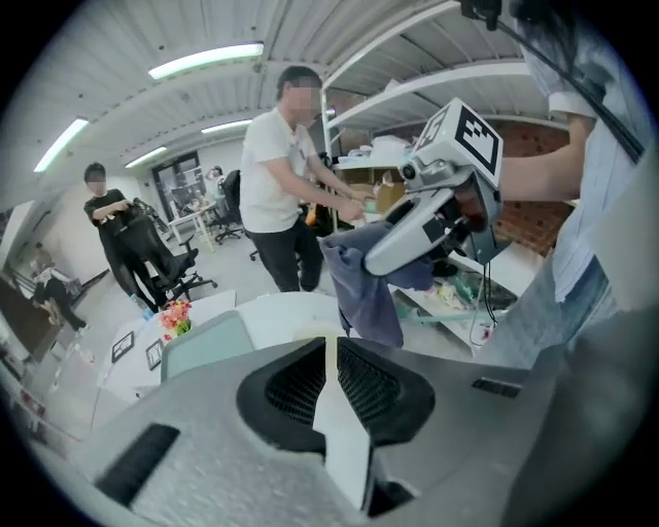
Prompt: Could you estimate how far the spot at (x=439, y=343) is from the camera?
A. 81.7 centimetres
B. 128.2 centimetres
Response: A

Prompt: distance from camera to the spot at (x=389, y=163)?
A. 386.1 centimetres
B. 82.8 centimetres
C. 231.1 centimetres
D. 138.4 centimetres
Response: B

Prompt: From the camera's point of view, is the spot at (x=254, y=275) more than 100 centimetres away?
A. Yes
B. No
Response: A

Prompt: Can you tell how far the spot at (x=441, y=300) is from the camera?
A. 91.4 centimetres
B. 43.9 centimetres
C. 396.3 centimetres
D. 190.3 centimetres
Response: A

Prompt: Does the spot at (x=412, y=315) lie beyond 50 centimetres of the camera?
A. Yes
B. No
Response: A

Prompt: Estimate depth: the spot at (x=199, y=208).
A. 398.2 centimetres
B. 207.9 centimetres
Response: B

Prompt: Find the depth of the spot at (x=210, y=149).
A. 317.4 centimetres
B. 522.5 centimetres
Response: A

